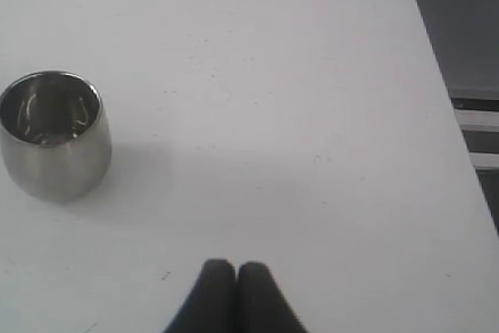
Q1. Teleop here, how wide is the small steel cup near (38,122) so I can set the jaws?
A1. 6.9 cm

